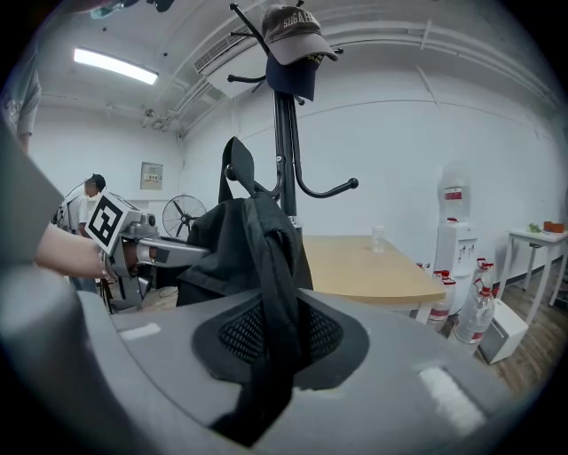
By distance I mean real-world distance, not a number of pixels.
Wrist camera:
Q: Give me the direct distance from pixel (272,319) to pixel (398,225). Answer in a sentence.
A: Pixel (272,319) and pixel (398,225) are 1.43 meters apart.
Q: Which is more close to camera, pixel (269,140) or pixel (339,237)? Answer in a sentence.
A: Of pixel (269,140) and pixel (339,237), the camera is closer to pixel (339,237).
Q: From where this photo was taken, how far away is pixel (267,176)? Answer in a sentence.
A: Along the camera's viewing axis, pixel (267,176) is 1.58 meters out.
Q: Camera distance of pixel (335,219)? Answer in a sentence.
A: The scene depth at pixel (335,219) is 1.28 meters.
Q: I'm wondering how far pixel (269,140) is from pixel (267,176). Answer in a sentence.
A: The actual distance between pixel (267,176) and pixel (269,140) is close to 0.47 meters.
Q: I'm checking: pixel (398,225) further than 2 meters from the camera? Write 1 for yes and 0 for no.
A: 0
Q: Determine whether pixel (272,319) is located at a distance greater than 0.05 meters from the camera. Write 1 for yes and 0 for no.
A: 1
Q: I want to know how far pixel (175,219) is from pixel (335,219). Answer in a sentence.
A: Pixel (175,219) and pixel (335,219) are 2.34 meters apart.
